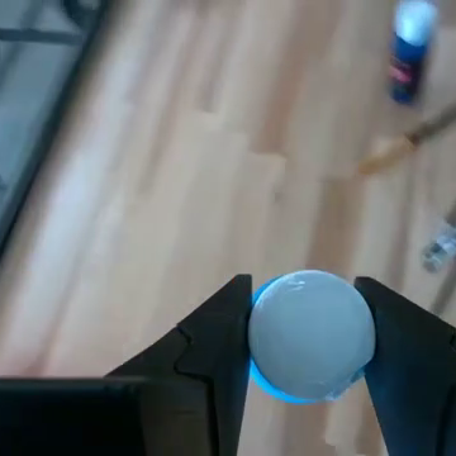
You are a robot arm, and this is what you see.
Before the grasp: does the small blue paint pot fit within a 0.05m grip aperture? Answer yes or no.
Yes.

